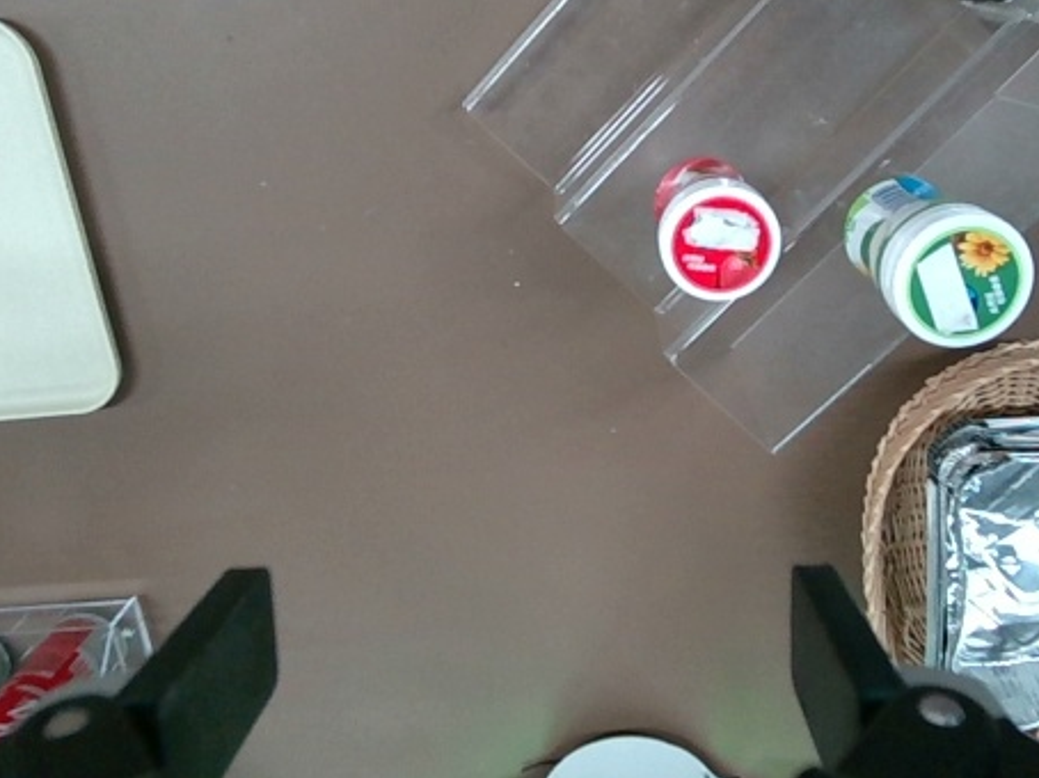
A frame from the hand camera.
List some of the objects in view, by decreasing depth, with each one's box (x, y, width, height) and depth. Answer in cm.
- white tub with red lid: [655, 158, 128, 144], 39.5 cm
- white tub with sunflower: [844, 176, 190, 172], 33.5 cm

